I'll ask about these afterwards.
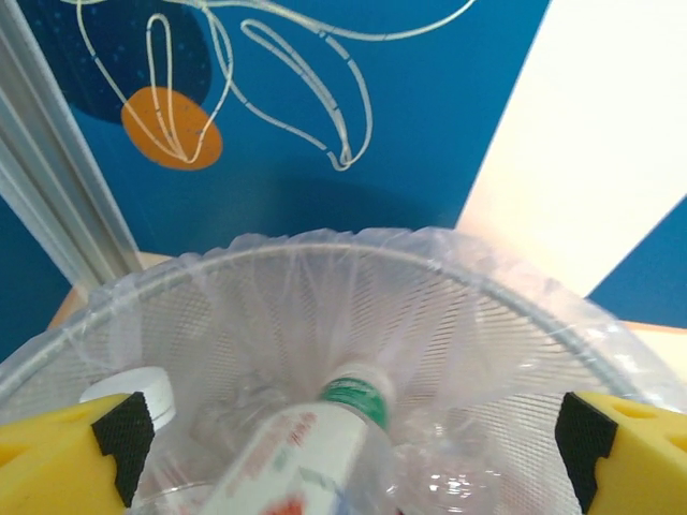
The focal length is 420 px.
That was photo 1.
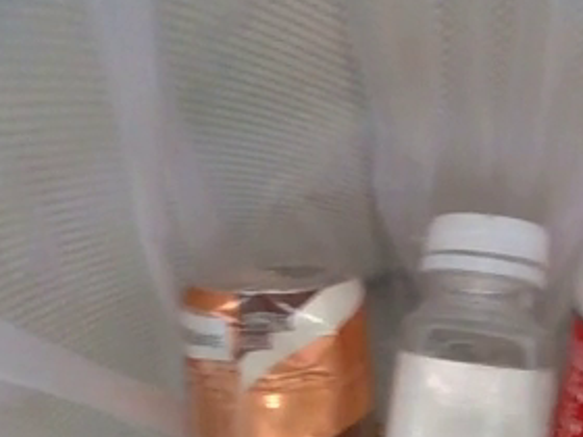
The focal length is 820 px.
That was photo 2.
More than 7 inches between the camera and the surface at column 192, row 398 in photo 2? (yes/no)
Yes
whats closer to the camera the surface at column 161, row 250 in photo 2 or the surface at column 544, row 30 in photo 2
The surface at column 544, row 30 in photo 2
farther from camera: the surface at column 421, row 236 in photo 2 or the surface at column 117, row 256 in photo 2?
The surface at column 421, row 236 in photo 2
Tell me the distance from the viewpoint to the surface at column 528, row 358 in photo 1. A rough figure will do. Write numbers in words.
Seven inches
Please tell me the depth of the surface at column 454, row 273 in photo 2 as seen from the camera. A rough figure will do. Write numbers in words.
Ten inches
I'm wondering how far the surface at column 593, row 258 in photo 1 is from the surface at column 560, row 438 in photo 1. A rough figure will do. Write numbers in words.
Ten inches
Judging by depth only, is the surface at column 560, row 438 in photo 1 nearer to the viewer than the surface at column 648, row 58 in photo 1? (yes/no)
Yes
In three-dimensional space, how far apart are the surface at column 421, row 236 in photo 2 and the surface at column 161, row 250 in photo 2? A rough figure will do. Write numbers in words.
Three inches
